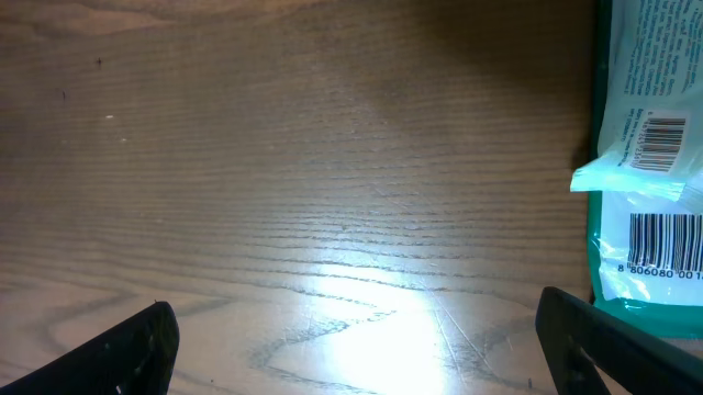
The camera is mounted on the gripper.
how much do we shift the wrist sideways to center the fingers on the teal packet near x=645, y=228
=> 14.2 cm to the right
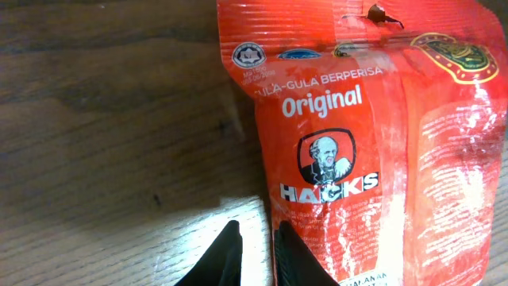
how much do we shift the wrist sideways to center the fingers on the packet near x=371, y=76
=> 3.5 cm to the right
